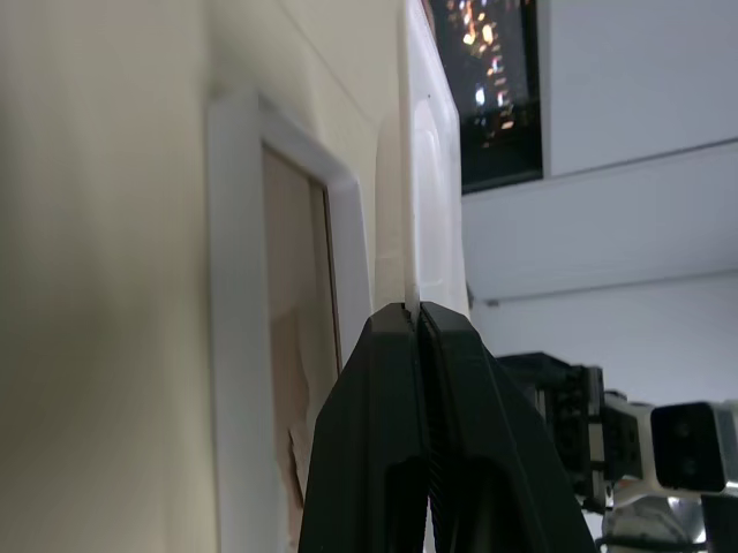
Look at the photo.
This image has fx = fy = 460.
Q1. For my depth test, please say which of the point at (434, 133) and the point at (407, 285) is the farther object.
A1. The point at (434, 133) is more distant.

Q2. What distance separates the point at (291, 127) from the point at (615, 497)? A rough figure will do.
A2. I get 25 cm.

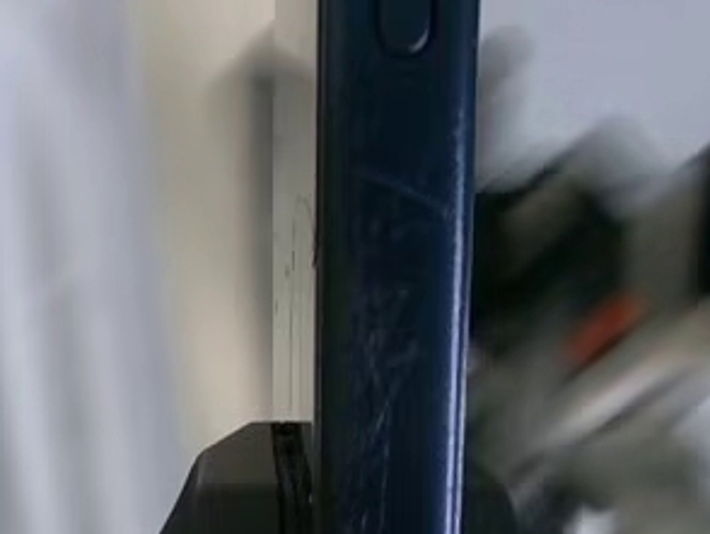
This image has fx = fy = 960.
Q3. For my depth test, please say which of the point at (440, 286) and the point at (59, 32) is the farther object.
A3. The point at (59, 32) is more distant.

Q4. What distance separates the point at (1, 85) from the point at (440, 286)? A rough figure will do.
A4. I get 16 cm.

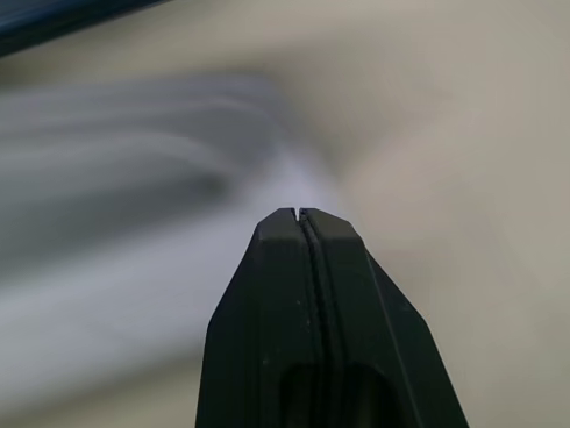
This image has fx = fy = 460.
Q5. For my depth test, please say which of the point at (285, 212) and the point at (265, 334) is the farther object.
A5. The point at (285, 212) is more distant.

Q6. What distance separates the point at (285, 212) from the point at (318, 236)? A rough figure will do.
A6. I get 2 cm.

